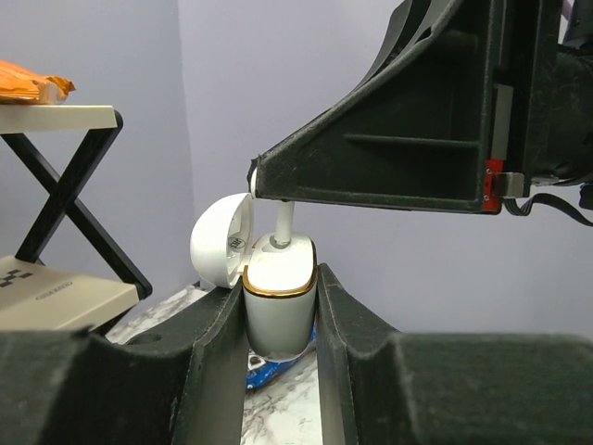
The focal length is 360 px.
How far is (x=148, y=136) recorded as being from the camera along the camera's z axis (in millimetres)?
760

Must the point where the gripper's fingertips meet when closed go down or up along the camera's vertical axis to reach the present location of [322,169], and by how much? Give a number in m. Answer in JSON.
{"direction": "up", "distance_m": 0.039}

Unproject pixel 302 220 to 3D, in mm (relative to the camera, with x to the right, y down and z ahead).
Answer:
(8, -14, 782)

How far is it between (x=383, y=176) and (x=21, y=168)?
622 mm

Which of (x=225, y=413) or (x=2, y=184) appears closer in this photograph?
(x=225, y=413)

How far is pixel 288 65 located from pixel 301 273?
67.8 centimetres

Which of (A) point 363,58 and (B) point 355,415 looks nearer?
(B) point 355,415

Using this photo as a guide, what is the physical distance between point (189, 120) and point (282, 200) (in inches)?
31.50

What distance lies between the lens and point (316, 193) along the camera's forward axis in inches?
4.91

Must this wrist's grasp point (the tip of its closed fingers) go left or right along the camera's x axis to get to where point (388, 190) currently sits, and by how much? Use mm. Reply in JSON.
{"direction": "right", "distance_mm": 39}

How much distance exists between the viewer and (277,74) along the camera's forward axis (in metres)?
0.72

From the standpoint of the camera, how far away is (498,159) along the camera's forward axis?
13.4cm

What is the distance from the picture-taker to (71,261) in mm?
654

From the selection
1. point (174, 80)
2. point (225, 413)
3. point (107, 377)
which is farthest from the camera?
point (174, 80)

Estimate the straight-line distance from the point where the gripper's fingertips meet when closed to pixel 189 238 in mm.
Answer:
817

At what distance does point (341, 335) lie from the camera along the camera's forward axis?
3.03 inches

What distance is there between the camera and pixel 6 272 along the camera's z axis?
472 millimetres

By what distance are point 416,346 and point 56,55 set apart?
739 mm

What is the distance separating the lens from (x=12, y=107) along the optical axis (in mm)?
283

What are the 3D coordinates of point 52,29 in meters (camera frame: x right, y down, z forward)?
(-0.391, -0.313, 0.569)

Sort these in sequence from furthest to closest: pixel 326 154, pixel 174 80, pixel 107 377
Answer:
pixel 174 80, pixel 326 154, pixel 107 377

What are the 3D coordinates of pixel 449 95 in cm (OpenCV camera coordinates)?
(5.6, -4.9, 13.4)

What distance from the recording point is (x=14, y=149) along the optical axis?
464 millimetres

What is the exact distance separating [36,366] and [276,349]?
0.08 meters

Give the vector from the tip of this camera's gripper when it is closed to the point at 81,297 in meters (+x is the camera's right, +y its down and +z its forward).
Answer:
(-0.239, 0.060, 0.256)

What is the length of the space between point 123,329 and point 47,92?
55.1cm

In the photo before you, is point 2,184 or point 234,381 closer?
point 234,381
